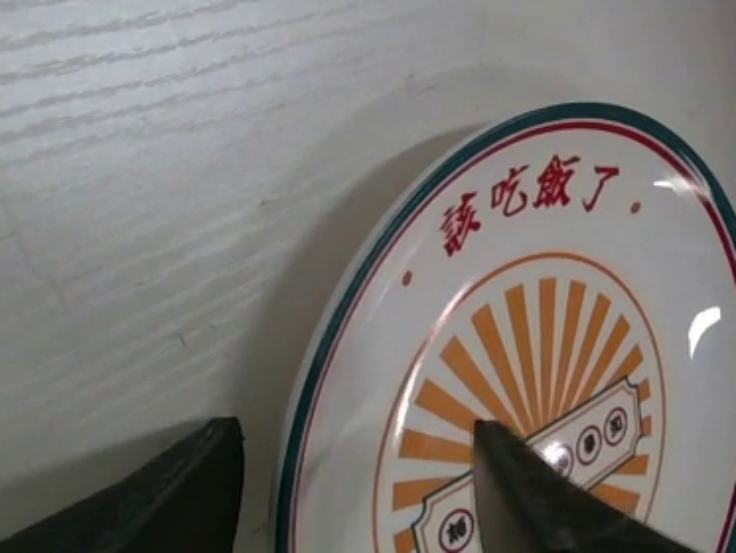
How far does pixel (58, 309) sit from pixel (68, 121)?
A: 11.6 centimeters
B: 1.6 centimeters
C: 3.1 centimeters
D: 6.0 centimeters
C

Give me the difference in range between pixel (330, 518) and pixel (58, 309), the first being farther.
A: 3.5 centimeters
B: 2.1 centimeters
A

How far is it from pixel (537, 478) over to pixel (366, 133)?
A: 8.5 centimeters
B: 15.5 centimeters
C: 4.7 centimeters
A

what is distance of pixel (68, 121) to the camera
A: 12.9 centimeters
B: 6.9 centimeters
A

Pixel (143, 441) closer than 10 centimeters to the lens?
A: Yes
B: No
B

